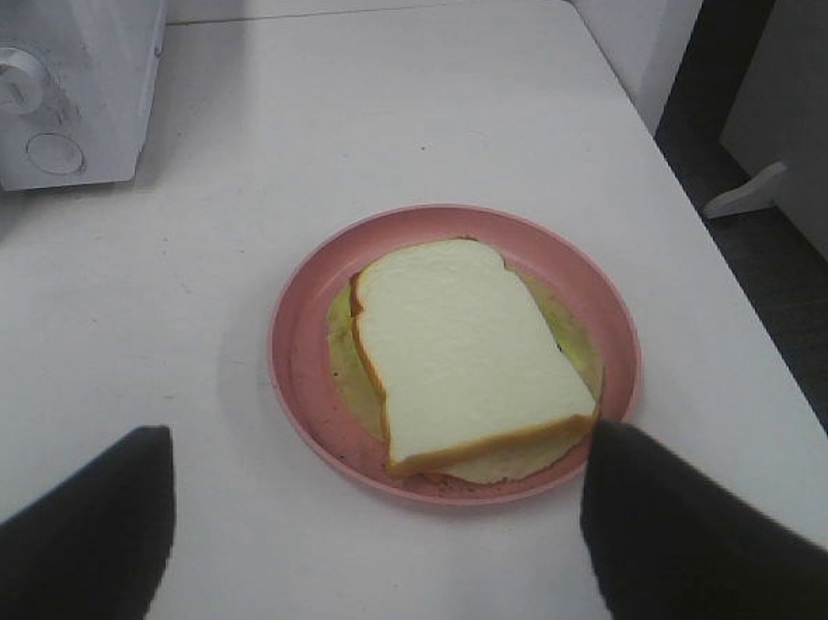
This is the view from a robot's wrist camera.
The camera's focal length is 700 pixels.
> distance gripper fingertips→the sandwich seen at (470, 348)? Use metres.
0.257 m
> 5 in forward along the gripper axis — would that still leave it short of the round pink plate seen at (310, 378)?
Yes
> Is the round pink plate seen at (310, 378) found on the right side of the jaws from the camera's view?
No
